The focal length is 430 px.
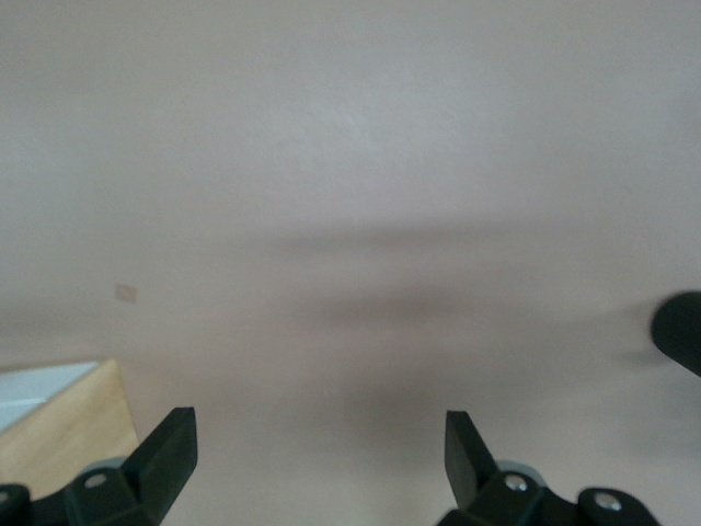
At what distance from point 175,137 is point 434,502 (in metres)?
0.619

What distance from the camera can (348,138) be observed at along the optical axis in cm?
51.6

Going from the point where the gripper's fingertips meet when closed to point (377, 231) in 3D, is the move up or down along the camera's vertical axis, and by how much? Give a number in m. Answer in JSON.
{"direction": "up", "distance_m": 0.101}

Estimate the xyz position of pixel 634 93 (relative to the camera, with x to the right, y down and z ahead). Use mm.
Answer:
(329, -200, 491)

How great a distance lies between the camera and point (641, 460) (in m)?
0.590

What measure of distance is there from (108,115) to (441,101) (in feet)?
1.343

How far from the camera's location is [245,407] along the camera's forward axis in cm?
59.9

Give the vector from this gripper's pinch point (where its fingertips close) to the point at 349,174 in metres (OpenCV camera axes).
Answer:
(0.007, -0.171, 0.361)

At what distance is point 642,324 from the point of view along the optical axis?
55.0cm

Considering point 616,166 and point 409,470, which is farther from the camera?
point 409,470

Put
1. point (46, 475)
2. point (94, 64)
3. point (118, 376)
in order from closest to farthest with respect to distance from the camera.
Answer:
point (46, 475) < point (94, 64) < point (118, 376)

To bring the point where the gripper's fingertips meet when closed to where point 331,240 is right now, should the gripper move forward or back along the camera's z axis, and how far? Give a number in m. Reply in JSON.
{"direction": "forward", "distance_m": 0.380}

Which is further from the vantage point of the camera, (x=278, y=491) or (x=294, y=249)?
(x=278, y=491)

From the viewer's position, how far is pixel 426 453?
1.976ft

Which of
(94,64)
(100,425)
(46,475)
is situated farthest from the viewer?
(100,425)

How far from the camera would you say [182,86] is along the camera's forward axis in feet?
1.676

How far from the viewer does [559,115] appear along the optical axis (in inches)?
19.67

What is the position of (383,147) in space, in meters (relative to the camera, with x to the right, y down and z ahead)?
(0.037, -0.143, 0.516)

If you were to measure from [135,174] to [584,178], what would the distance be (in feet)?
1.837

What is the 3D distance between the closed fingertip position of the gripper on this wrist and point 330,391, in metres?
0.441

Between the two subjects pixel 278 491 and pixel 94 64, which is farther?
pixel 278 491

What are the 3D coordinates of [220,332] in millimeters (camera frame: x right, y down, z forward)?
(-181, 92, 577)

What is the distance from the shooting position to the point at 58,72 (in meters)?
0.514

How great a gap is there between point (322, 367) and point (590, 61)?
0.501 m

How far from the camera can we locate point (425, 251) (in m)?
0.541

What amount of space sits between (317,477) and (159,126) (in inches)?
20.74

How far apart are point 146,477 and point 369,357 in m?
0.472
